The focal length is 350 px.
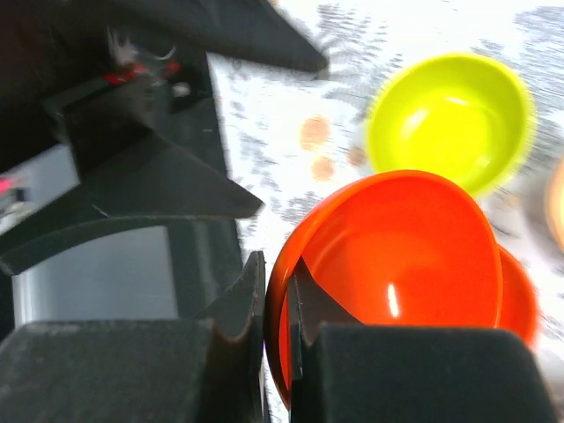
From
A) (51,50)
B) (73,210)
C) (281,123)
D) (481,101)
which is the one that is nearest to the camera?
(51,50)

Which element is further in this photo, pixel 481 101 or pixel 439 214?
pixel 481 101

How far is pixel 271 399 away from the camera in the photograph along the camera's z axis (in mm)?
377

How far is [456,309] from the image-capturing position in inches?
6.75

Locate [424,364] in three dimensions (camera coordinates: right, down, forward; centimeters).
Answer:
(1.3, 1.4, 3.2)

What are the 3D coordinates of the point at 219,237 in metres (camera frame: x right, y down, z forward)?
(-0.076, 0.027, 0.420)

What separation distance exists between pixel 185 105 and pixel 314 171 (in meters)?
0.21

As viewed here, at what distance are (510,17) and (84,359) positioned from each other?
362mm

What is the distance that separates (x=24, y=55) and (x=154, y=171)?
0.07 meters

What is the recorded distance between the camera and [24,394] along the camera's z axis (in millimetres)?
30

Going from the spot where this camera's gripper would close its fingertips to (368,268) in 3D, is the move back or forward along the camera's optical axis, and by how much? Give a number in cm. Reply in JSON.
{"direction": "forward", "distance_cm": 2.3}

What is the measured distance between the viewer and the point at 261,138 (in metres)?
0.39

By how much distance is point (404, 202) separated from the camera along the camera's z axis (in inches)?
6.31

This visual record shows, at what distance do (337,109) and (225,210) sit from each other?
0.22 meters

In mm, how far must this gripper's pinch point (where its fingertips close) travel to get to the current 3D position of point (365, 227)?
47

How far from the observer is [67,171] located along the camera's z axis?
0.59 meters

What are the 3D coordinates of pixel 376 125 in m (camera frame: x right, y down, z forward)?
(0.079, -0.075, 0.288)

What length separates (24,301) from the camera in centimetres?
64.4

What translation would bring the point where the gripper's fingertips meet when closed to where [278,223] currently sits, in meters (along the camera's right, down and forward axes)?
(-0.002, -0.010, 0.230)

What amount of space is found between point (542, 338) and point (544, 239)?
75mm

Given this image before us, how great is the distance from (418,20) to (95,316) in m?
0.59

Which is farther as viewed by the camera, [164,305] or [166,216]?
[164,305]

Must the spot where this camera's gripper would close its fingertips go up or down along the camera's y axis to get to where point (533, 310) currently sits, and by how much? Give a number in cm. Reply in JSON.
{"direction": "down", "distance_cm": 4.0}

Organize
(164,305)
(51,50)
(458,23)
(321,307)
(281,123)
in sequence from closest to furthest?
(321,307)
(51,50)
(458,23)
(281,123)
(164,305)

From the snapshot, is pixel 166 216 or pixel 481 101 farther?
pixel 481 101

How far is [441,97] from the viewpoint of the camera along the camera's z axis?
28.7 cm

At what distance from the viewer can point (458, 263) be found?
169 millimetres
